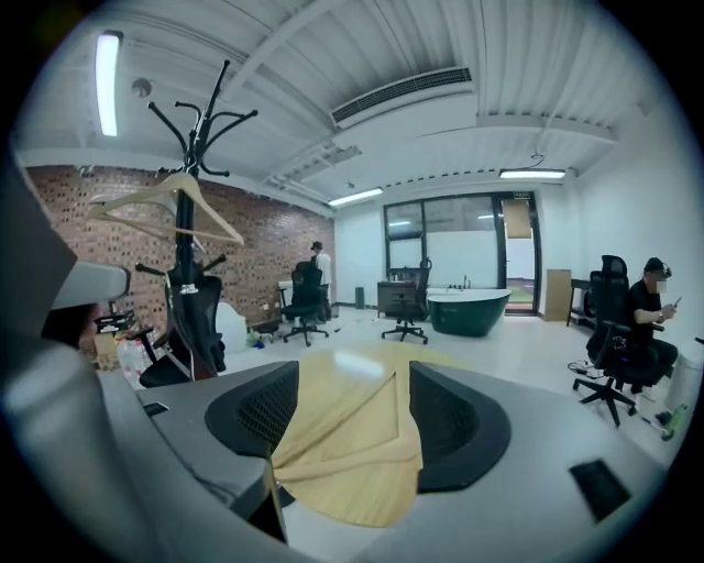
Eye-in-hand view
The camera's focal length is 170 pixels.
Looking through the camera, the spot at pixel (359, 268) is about 5928 mm away.
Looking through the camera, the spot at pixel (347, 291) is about 6243 mm away.
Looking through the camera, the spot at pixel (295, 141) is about 2366 mm away.
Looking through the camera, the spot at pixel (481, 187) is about 3731 mm away.
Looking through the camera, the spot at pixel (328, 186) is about 4596 mm away.
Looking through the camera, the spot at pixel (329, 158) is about 3233 mm away.
